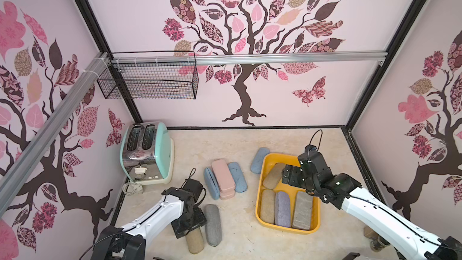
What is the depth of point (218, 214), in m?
0.904
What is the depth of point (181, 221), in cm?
72.1
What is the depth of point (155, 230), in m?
0.513
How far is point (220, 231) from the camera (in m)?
0.848
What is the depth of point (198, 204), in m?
0.766
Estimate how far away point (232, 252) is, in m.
0.821
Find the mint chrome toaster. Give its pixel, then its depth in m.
(146, 149), 0.896 m
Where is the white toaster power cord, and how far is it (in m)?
(129, 188), 0.990 m
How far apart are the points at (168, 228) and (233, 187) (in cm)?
31.0
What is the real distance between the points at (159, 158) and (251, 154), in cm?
45.3
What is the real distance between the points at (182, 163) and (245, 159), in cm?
31.6
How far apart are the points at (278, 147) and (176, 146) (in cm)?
54.2
